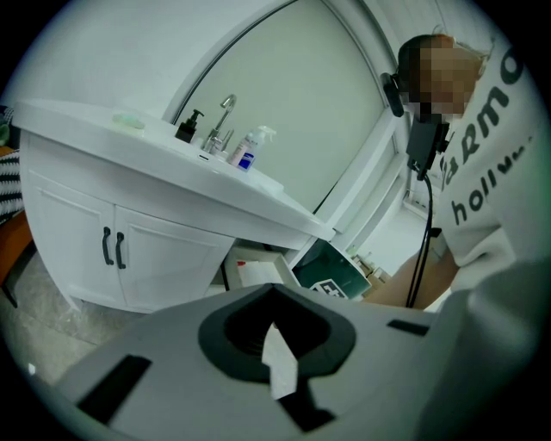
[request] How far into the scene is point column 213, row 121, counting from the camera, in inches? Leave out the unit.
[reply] 24.4
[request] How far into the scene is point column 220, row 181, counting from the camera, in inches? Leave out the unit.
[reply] 8.0
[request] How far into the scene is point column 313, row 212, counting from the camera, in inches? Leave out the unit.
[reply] 59.8
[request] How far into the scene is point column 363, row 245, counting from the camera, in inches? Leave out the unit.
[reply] 96.9
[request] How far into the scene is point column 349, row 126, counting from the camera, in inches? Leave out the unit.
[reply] 41.2
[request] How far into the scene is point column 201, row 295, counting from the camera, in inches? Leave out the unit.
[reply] 15.8
